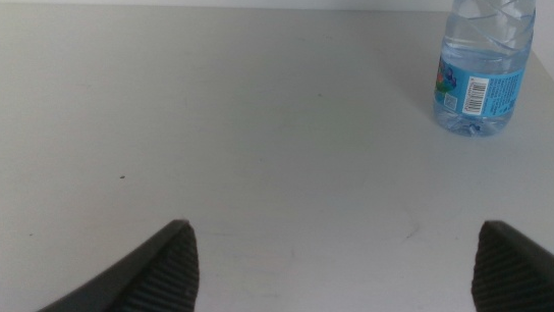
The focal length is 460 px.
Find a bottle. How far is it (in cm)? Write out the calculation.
Position in the image: (490, 22)
Endpoints: (446, 31), (529, 46)
Apparent size = sqrt((529 - 446)^2 + (46 - 31)^2) = 84 px
Actual size: about 6.0 cm
Depth = focal length * actual size / apparent size = 460 * 6.0 / 84 = 32.9 cm
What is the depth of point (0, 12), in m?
0.604
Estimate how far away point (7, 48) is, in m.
0.525
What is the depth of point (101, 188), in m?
0.346
